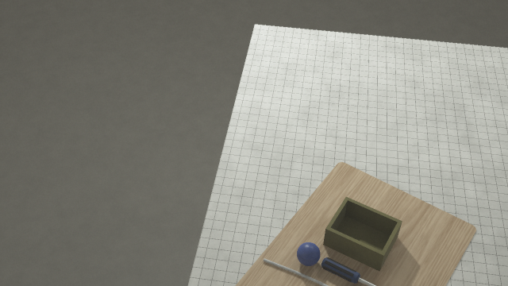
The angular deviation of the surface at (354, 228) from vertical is 90 deg.
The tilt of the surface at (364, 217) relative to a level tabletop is 90 deg.
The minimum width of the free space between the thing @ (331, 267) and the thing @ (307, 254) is 0.6 cm.
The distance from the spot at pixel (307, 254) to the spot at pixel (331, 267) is 4.9 cm.
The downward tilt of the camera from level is 45 deg.
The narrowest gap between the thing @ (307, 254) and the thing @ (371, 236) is 2.7 cm.
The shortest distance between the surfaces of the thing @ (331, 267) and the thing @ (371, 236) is 3.0 cm.
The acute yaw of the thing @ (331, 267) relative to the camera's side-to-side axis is 31 deg.
